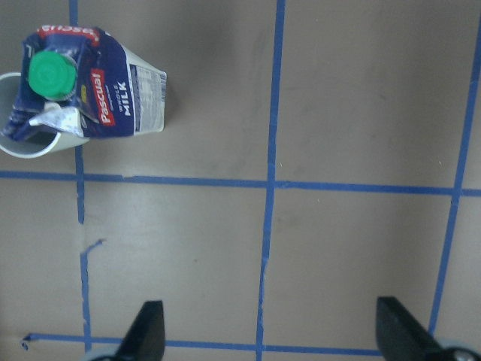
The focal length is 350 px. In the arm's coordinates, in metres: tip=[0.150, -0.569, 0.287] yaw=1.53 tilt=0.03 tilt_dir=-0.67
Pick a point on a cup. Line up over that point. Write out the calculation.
Cup: pixel (9, 79)
Where the gripper would land: (256, 194)
Gap right in the image ≈ -0.236 m
Gap up in the image ≈ 0.136 m
Image right, in the arm's axes = (cos(yaw), sin(yaw)) = (cos(1.53), sin(1.53)) = (0.041, 0.999)
Image up, in the arm's axes = (-sin(yaw), cos(yaw)) = (-0.999, 0.041)
Move = gap right × image right + gap up × image up = -0.236 × (0.041, 0.999) + 0.136 × (-0.999, 0.041) = (-0.146, -0.230) m
Goal = tip + move = (0.150, -0.569) + (-0.146, -0.230) = (0.004, -0.799) m
Distance to move = √((-0.146)² + (-0.230)²) = 0.272 m
Lined up already (within 0.02 m)? 0.272 ≥ 0.02, so no
